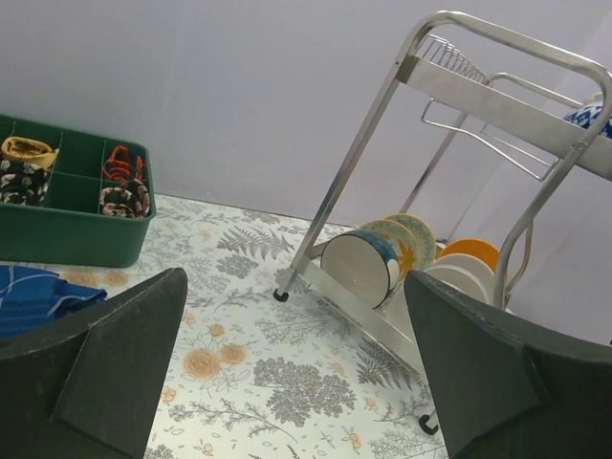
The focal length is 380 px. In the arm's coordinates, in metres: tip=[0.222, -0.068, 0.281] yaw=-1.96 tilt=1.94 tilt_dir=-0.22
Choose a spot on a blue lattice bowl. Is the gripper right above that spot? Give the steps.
Blue lattice bowl: at (585, 115)
Going straight down, the gripper lands: below the image
Gap right in the image ≈ 0.245 m
Gap up in the image ≈ 0.248 m
Image right, in the arm's axes = (cos(yaw), sin(yaw)) = (cos(-1.96), sin(-1.96)) = (-0.379, -0.925)
Image up, in the arm's axes = (-sin(yaw), cos(yaw)) = (0.925, -0.379)
Move = gap right · image right + gap up · image up = 0.245 · (-0.379, -0.925) + 0.248 · (0.925, -0.379) = (0.137, -0.321) m
Goal = tip + move = (0.222, -0.068) + (0.137, -0.321) = (0.359, -0.389) m
Length of the move = √(0.137² + (-0.321)²) = 0.349 m
Lined up (within 0.02 m)? 0.349 ≥ 0.02, so no
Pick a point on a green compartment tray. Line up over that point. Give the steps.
Green compartment tray: at (64, 231)
Going straight down, the gripper lands: below the image
Gap right in the image ≈ -0.206 m
Gap up in the image ≈ 0.251 m
Image right, in the arm's axes = (cos(yaw), sin(yaw)) = (cos(-1.96), sin(-1.96)) = (-0.379, -0.925)
Image up, in the arm's axes = (-sin(yaw), cos(yaw)) = (0.925, -0.379)
Move = gap right · image right + gap up · image up = -0.206 · (-0.379, -0.925) + 0.251 · (0.925, -0.379) = (0.310, 0.095) m
Goal = tip + move = (0.222, -0.068) + (0.310, 0.095) = (0.532, 0.027) m
Length of the move = √(0.310² + 0.095²) = 0.324 m
Lined up before the move (within 0.02 m)? 0.324 ≥ 0.02, so no
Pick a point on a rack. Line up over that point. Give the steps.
Rack: at (430, 64)
Going straight down, the gripper lands: below the image
Gap right in the image ≈ 0.100 m
Gap up in the image ≈ 0.299 m
Image right, in the arm's axes = (cos(yaw), sin(yaw)) = (cos(-1.96), sin(-1.96)) = (-0.379, -0.925)
Image up, in the arm's axes = (-sin(yaw), cos(yaw)) = (0.925, -0.379)
Move = gap right · image right + gap up · image up = 0.100 · (-0.379, -0.925) + 0.299 · (0.925, -0.379) = (0.239, -0.206) m
Goal = tip + move = (0.222, -0.068) + (0.239, -0.206) = (0.461, -0.274) m
Length of the move = √(0.239² + (-0.206)²) = 0.316 m
Lined up before the move (within 0.02 m)? 0.316 ≥ 0.02, so no
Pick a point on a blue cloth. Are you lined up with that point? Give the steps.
Blue cloth: at (36, 298)
Going straight down, the gripper lands: below the image
Gap right in the image ≈ -0.166 m
Gap up in the image ≈ 0.134 m
Image right, in the arm's axes = (cos(yaw), sin(yaw)) = (cos(-1.96), sin(-1.96)) = (-0.379, -0.925)
Image up, in the arm's axes = (-sin(yaw), cos(yaw)) = (0.925, -0.379)
Move = gap right · image right + gap up · image up = -0.166 · (-0.379, -0.925) + 0.134 · (0.925, -0.379) = (0.187, 0.103) m
Goal = tip + move = (0.222, -0.068) + (0.187, 0.103) = (0.409, 0.035) m
Length of the move = √(0.187² + 0.103²) = 0.213 m
Lined up (within 0.02 m)? 0.213 ≥ 0.02, so no
